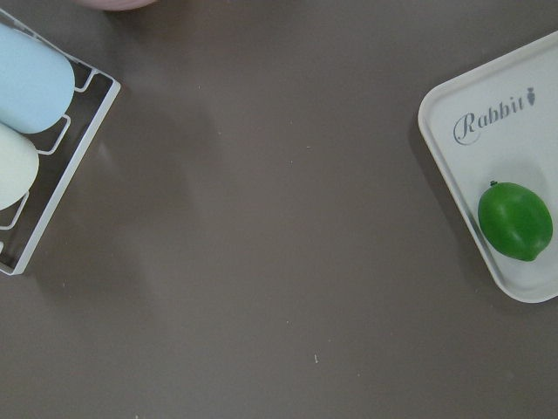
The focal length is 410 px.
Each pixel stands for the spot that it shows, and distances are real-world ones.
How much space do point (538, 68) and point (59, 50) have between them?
48.1cm

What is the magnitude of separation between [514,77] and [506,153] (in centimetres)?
7.4

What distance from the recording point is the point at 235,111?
40.8 cm

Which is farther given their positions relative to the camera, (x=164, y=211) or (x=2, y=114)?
(x=164, y=211)

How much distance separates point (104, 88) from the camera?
41.6 centimetres

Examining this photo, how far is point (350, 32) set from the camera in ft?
1.32

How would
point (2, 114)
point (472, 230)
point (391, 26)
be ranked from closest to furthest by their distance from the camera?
point (2, 114) → point (472, 230) → point (391, 26)

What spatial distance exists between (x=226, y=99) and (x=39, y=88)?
0.540 ft

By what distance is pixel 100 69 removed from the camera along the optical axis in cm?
42.1

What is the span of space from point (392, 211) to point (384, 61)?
5.82 inches

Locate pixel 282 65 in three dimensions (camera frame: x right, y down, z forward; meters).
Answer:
(0.003, -0.146, 0.407)

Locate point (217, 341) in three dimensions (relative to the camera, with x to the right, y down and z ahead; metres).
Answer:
(-0.061, 0.127, 0.398)

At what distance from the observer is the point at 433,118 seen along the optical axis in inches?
15.41

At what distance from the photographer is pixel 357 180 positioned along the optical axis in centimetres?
39.5

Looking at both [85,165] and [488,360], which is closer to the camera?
[488,360]

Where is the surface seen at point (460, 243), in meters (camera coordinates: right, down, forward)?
(0.172, 0.030, 0.385)

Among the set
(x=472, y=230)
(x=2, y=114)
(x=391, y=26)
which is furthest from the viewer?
(x=391, y=26)

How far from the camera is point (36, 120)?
323mm

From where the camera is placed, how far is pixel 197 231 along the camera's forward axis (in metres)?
0.41

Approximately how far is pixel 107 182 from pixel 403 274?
1.011 feet

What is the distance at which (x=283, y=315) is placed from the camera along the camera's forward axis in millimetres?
394

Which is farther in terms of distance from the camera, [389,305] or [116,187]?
[116,187]

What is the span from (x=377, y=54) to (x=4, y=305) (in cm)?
45.7
